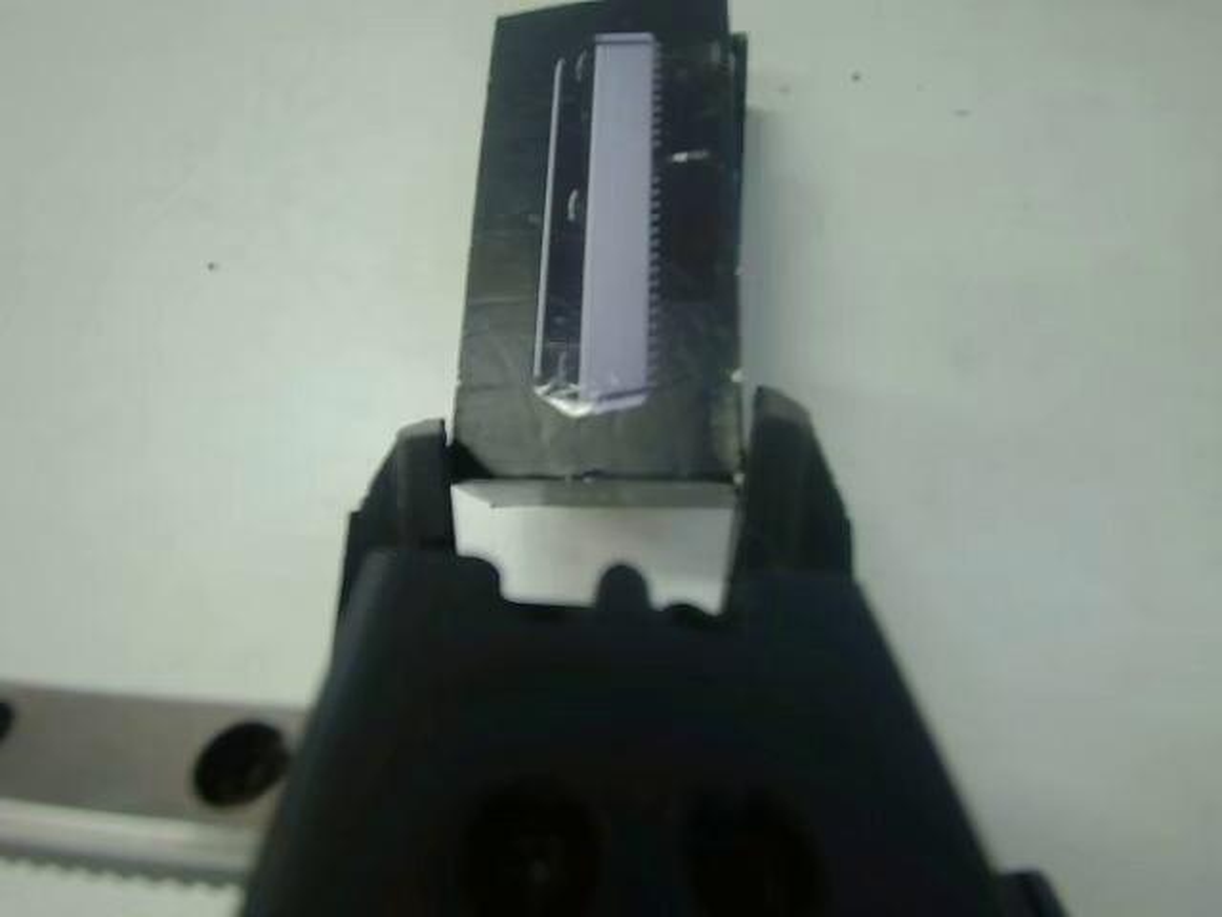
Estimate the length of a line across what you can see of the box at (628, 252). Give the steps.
Real span ≈ 5.3 cm
Endpoints: (472, 251), (737, 254)
Span in pixels = √((737 - 472)² + (254 - 251)²) = 265 px
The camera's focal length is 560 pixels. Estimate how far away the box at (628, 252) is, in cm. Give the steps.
Depth = focal length × real span / span in pixels = 560 × 5.3 / 265 = 11.2 cm
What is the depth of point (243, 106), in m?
0.216
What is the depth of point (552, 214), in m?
0.114
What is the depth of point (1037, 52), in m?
0.153
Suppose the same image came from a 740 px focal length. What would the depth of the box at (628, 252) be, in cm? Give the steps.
Depth = focal length × real span / span in pixels = 740 × 5.3 / 265 = 14.8 cm
